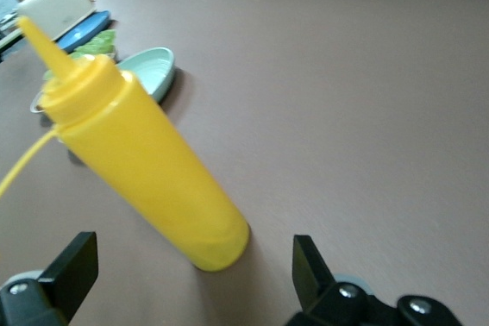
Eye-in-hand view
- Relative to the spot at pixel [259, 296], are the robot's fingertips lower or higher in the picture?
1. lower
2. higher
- 2
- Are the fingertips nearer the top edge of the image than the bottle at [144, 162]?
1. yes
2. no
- 2
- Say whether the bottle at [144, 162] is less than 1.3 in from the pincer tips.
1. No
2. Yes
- 1
